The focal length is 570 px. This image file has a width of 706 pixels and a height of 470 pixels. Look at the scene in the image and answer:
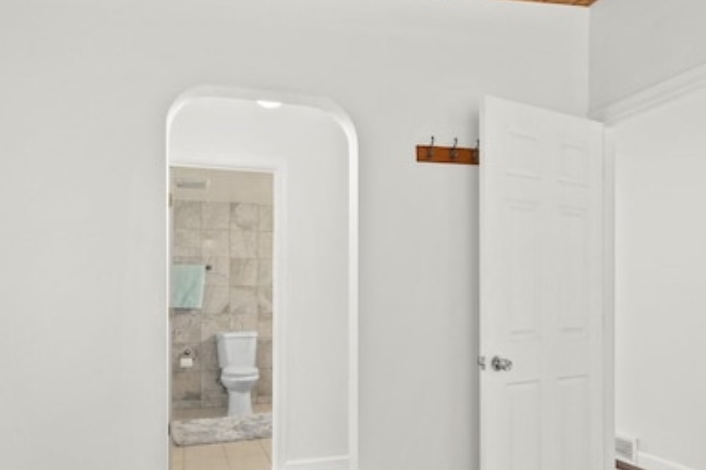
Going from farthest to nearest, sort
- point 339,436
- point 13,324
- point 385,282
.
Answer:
point 339,436 > point 385,282 > point 13,324

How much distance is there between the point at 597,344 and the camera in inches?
105

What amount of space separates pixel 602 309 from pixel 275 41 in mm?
1901

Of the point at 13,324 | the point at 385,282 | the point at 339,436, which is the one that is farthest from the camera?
the point at 339,436

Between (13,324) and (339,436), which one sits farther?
(339,436)

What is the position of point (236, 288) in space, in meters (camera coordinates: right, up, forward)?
(-1.23, -0.58, 5.98)

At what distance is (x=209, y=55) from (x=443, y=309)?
1.45 m

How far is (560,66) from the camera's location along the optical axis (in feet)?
9.43

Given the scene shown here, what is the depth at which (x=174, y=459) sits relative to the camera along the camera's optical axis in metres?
3.91

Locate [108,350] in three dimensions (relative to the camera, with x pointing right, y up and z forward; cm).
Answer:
(-94, -44, 212)

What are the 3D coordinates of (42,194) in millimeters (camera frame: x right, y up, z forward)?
(-1159, 145, 2117)

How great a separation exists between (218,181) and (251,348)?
5.65ft

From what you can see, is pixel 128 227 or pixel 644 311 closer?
pixel 128 227

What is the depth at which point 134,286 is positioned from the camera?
7.13 feet

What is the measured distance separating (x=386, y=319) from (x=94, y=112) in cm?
142

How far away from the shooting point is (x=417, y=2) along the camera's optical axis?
8.72ft

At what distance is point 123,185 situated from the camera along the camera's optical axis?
220 cm

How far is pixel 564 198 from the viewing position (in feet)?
8.57

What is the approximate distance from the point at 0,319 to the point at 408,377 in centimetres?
163

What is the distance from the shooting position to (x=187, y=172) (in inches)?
220

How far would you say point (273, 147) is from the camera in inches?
145

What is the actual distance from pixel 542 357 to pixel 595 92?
1.31 meters
